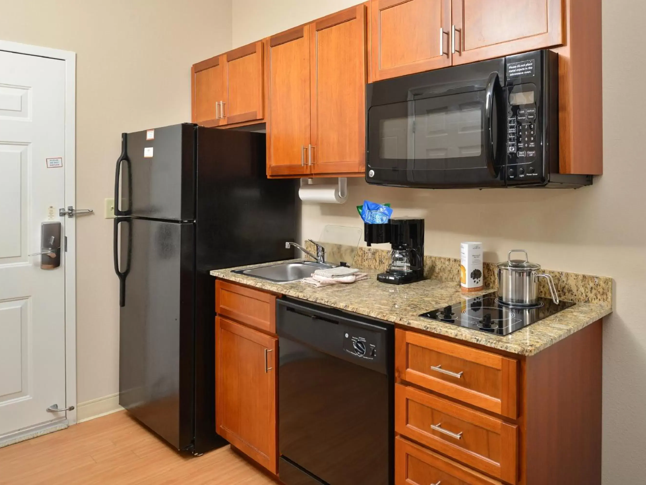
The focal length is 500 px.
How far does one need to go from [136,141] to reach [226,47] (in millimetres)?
1063

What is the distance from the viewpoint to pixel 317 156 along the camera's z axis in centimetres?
230

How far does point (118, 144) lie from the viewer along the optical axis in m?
2.89

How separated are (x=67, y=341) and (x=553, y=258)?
2494 mm

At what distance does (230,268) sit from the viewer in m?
2.56

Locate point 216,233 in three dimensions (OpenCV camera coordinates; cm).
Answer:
(-53, -4, 249)

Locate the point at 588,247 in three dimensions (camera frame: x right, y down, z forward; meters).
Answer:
(0.96, 0.02, 1.79)

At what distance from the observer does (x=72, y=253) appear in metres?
2.74

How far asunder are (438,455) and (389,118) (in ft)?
3.88

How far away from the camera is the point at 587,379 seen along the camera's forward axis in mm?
1686

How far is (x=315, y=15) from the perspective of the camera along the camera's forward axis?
2758 mm

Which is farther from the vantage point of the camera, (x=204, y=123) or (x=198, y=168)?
(x=204, y=123)

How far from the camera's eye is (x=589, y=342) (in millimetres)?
1683

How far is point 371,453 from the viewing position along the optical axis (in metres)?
1.71

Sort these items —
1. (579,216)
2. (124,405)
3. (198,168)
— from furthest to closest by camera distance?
(124,405) → (198,168) → (579,216)

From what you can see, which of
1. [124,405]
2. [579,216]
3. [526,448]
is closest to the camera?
[526,448]

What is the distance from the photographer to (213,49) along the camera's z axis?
3.28m

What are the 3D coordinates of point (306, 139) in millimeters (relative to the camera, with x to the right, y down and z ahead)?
(-80, -483, 2346)

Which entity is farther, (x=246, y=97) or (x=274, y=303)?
(x=246, y=97)

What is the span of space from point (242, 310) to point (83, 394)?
1256 millimetres

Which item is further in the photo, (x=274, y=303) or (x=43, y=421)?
(x=43, y=421)

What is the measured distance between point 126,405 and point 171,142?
1545 millimetres

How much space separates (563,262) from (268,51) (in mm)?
1727
